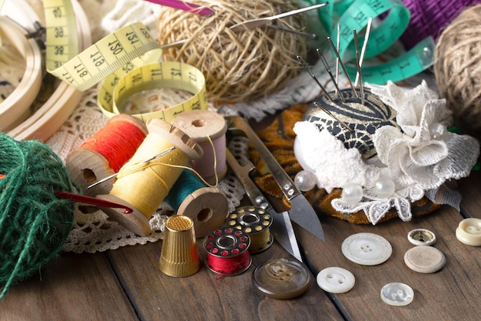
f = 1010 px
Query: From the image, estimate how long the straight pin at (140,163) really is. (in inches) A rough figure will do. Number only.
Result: 2
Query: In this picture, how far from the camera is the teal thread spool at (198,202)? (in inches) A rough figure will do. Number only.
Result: 21
